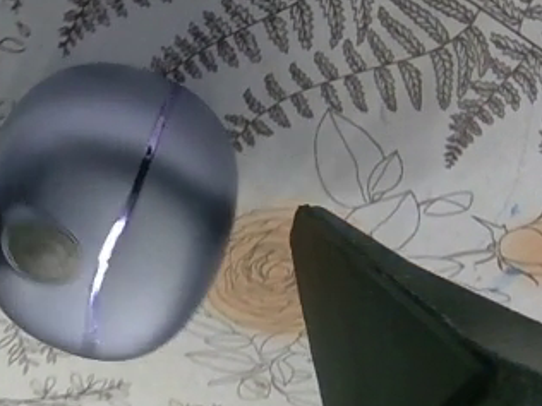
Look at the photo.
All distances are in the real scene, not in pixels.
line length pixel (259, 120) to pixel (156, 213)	1.4 inches
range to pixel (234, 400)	8.1 inches
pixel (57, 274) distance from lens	5.0 inches
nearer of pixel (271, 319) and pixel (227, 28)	pixel (227, 28)
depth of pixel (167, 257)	5.1 inches
